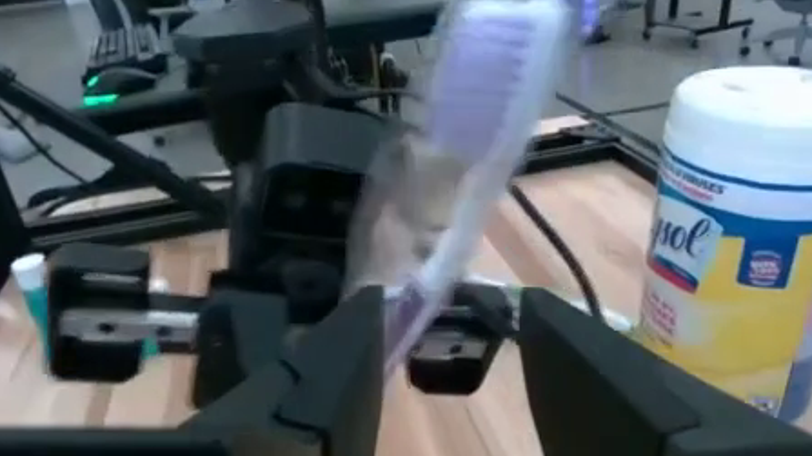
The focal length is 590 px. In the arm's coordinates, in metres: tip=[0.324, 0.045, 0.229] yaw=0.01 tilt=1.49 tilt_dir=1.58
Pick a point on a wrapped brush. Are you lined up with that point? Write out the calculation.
Wrapped brush: pixel (478, 99)
Spot straight below the gripper: below the image
Error right in the image ≈ 0.007 m
Error up in the image ≈ 0.014 m
Image right, in the arm's axes = (cos(yaw), sin(yaw)) = (cos(0.01), sin(0.01)) = (1.000, 0.010)
Image up, in the arm's axes = (-sin(yaw), cos(yaw)) = (-0.010, 1.000)
Move = error right · image right + error up · image up = 0.007 · (1.000, 0.010) + 0.014 · (-0.010, 1.000) = (0.007, 0.014) m
Goal = tip + move = (0.324, 0.045) + (0.007, 0.014) = (0.331, 0.059) m
Length of the move = √(0.007² + 0.014²) = 0.016 m
Lined up (within 0.02 m)? 0.016 < 0.02, so yes
